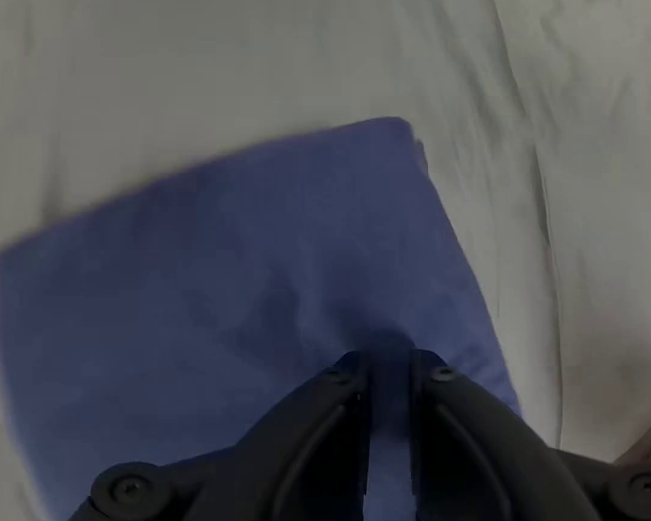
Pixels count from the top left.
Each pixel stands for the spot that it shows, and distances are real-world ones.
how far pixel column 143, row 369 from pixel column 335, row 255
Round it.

12 centimetres

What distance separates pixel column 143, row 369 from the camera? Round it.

17 centimetres

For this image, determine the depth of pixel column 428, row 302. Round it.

15 centimetres

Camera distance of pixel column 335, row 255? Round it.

16 centimetres

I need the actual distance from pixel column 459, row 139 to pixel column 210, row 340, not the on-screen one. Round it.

17 centimetres

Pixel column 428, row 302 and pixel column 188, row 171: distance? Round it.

14 centimetres

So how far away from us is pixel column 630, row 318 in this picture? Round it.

15 centimetres

